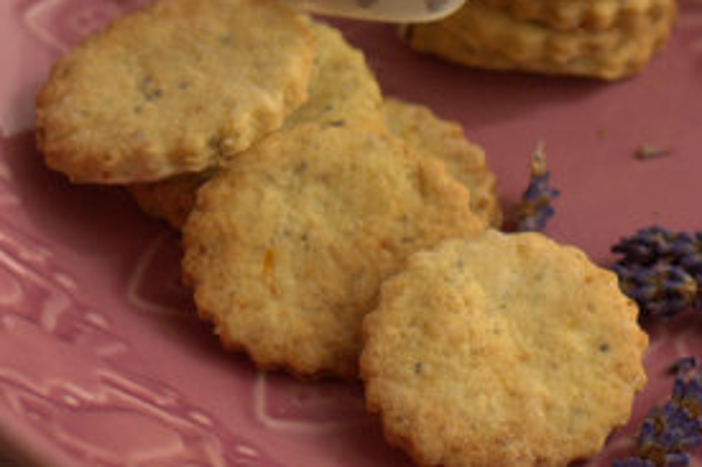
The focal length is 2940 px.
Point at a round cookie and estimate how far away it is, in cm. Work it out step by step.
Position in the image: (315, 241)
Edges: (205, 317), (430, 156)
Size in pixels = √((430 - 205)² + (317 - 156)²) = 277 px
Physical size ≈ 4.6 cm
Distance = focal length · physical size / size in pixels = 2940 · 4.6 / 277 = 48.8 cm
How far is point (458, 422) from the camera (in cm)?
46.6
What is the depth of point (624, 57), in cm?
52.6
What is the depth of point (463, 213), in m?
0.49
